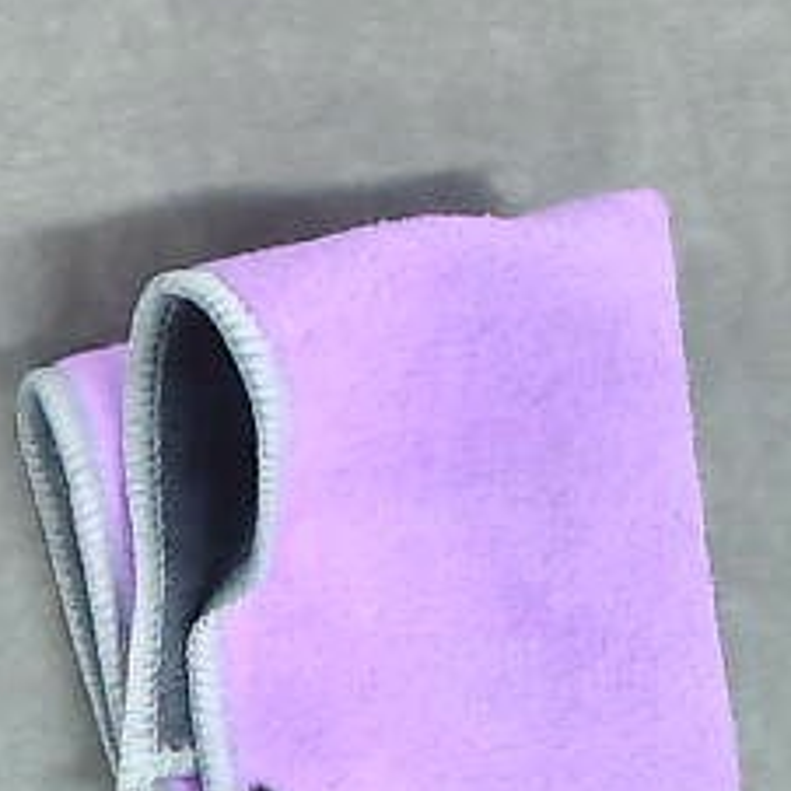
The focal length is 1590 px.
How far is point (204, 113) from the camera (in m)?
0.332
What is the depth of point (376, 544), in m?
0.309
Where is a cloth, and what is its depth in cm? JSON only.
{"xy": [369, 502], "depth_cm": 30.6}
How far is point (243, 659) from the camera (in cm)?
29.7
